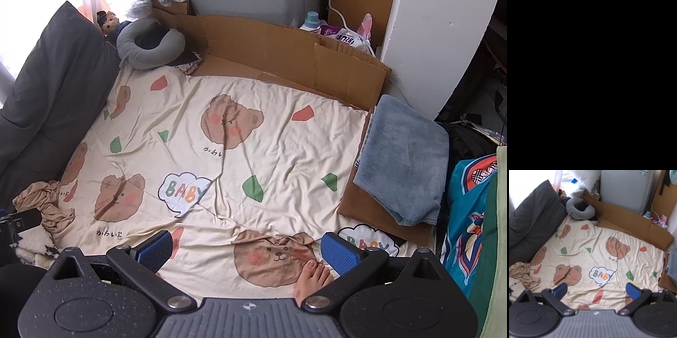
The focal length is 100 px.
What's the z-distance of the crumpled beige garment @ <523, 273> from the camera? Approximately 50.2 centimetres
If you measured from the camera, would the cream bear-print sheet @ <597, 250> or the grey neck pillow @ <580, 208> be closer? The cream bear-print sheet
Is the spot at <599, 324> nearer the camera than the small teddy @ <562, 195>, or is it the reverse? The spot at <599, 324>
Compute the depth of the spot at <671, 239> in camera coordinates. Approximately 55.4 centimetres
Please compute the straight-line distance between the small teddy @ <562, 195> and the crumpled beige garment @ <523, 273>. Approximately 69.6 centimetres
